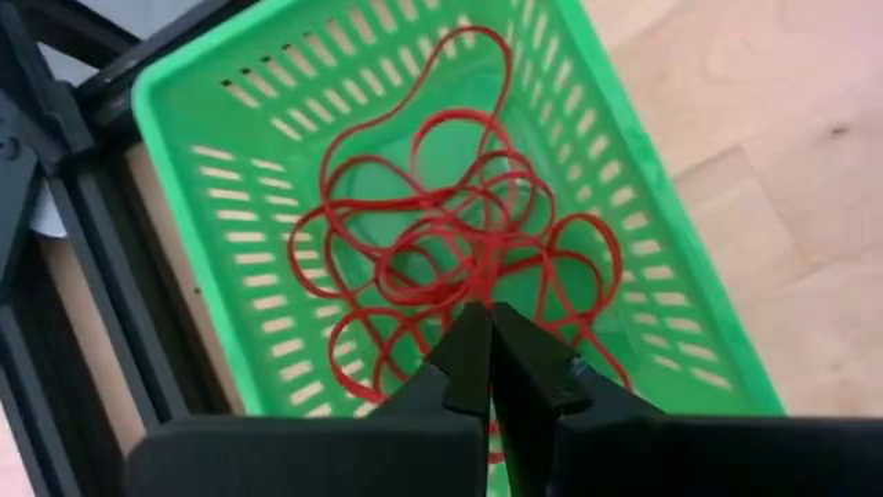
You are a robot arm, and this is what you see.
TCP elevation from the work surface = 5 centimeters.
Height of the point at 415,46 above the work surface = 2 centimeters.
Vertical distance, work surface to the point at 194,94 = 5 centimeters.
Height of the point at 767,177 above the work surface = 0 centimeters.
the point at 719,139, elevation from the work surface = 0 centimeters.
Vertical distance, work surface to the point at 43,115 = 3 centimeters.
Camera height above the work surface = 16 centimeters.
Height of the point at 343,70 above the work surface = 3 centimeters.
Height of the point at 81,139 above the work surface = 2 centimeters.
